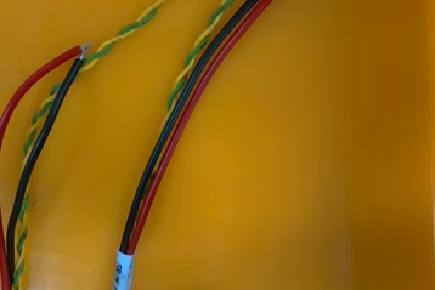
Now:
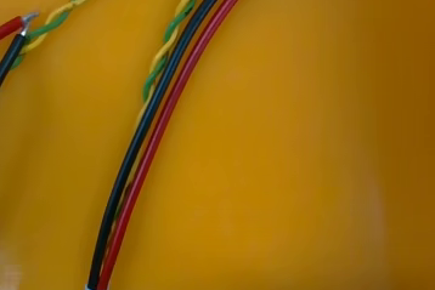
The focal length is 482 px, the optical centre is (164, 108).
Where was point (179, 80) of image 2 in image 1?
[194, 95]
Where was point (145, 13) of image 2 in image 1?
[171, 46]
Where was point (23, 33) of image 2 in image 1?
[81, 58]
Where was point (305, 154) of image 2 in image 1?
[286, 152]
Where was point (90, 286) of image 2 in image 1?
[121, 250]
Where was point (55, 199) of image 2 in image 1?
[97, 182]
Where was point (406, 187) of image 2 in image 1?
[361, 178]
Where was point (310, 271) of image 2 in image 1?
[289, 241]
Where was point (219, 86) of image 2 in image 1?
[224, 100]
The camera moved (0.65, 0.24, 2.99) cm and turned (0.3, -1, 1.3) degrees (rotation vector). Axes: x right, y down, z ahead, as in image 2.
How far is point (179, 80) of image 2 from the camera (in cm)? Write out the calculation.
Match in image 1: (194, 95)
Lens distortion: small
With the camera's turn undone = (194, 95) rotated by (-0.3, 1, -1.3) degrees = (202, 97)
Shift in x = 202 - 179 = 23 px
Pixels from centre = 202 - 164 = 38 px
Depth = (focal length · move right - pixels from centre · move ahead) / shift = (482 · 0.65 - 38 · 2.99) / 23 = (313.3 - 113.62) / 23 = 199.68 / 23 = 8.7 cm
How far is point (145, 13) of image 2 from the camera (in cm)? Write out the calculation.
Match in image 1: (171, 46)
Lens distortion: small
With the camera's turn undone = (171, 46) rotated by (-0.3, 1, -1.3) degrees = (178, 48)
Shift in y = 48 - 13 = 35 px
Pixels from centre = 48 - 108 = -60 px
Depth = (focal length · move down - pixels from centre · move ahead) / shift = (482 · 0.24 - (-60) · 2.99) / 35 = (115.68 - (-179.4)) / 35 = 295.08 / 35 = 8.4 cm
